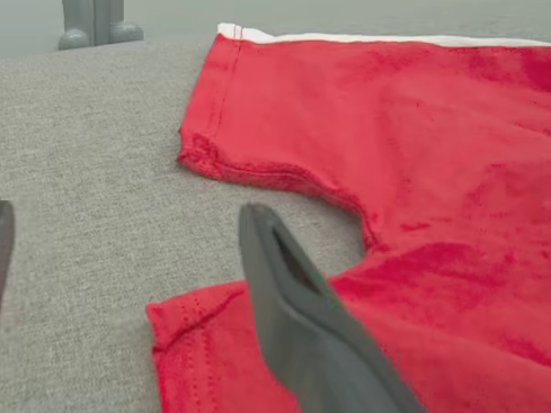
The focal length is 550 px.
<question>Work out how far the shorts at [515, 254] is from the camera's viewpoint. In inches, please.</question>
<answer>9.1 in</answer>
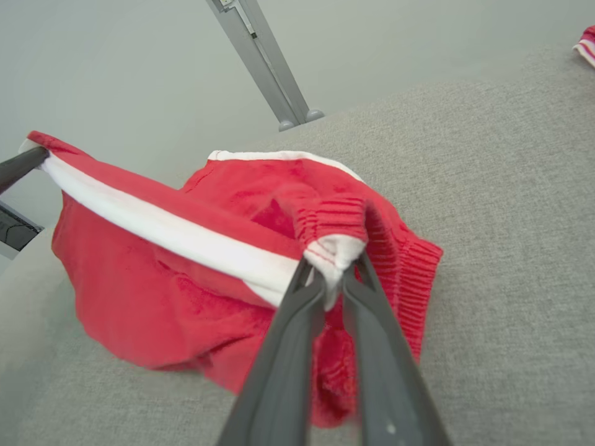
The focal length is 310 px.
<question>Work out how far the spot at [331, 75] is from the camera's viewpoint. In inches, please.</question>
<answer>23.9 in</answer>
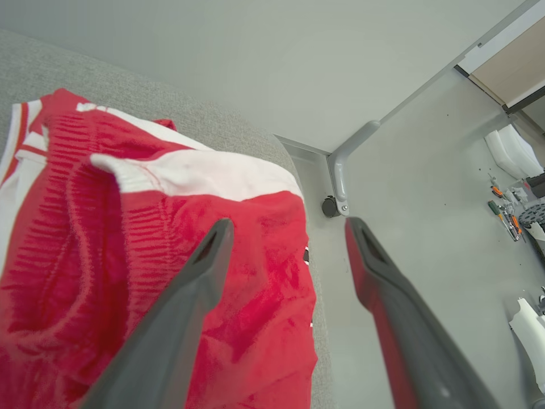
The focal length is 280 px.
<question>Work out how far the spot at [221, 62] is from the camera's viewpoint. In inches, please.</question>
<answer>22.4 in</answer>
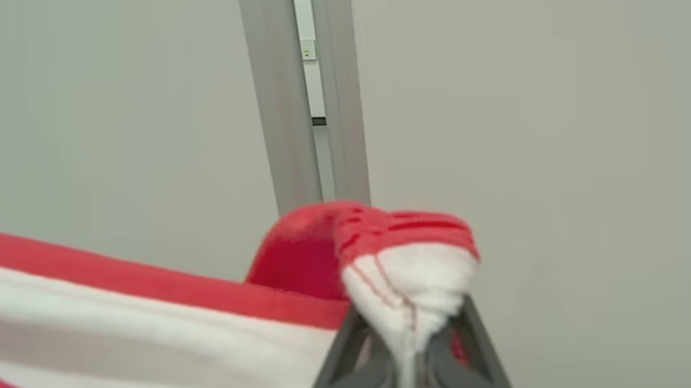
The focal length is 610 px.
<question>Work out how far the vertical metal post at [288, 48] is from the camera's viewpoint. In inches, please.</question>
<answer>18.9 in</answer>
